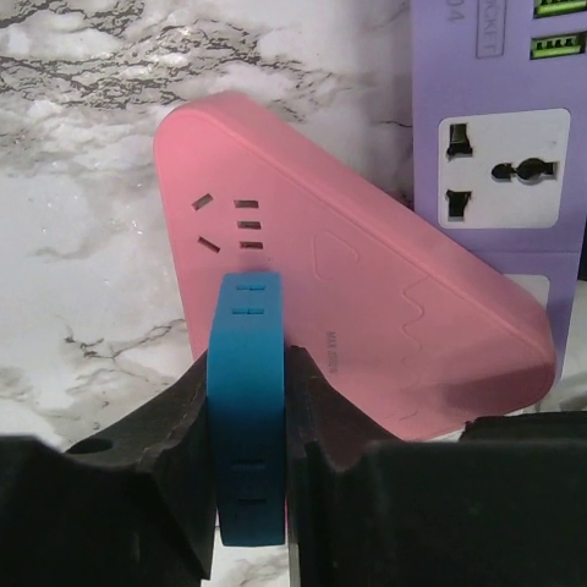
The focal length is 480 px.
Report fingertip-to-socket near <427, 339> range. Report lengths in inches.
2.0
